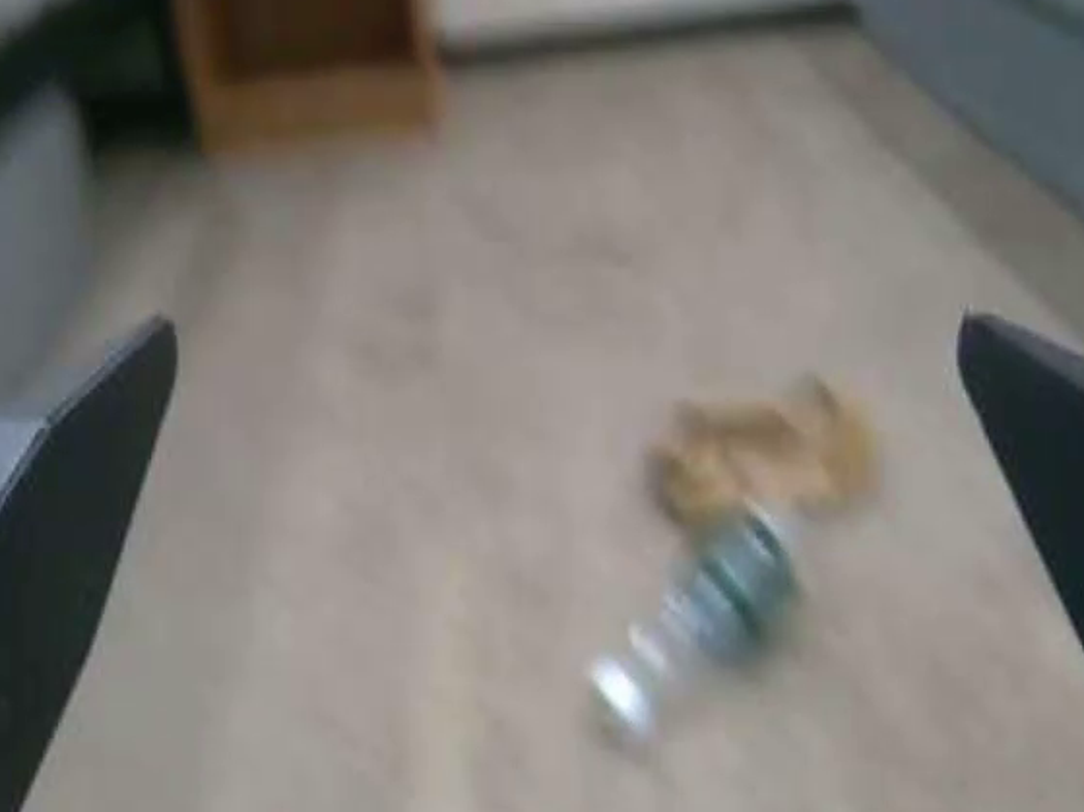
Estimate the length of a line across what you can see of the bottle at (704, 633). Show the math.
Actual size ≈ 6.7 cm
Edge pixels: (663, 601), (741, 662)
Apparent size = √((741 - 663)² + (662 - 601)²) = 99 px
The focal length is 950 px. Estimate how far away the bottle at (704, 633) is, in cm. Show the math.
Depth = focal length · actual size / apparent size = 950 · 6.7 / 99 = 64.3 cm
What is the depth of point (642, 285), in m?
1.104
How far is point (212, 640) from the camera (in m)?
0.724
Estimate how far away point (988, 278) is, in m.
1.036
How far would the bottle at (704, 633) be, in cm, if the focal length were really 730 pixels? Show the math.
Depth = focal length · actual size / apparent size = 730 · 6.7 / 99 = 49.4 cm
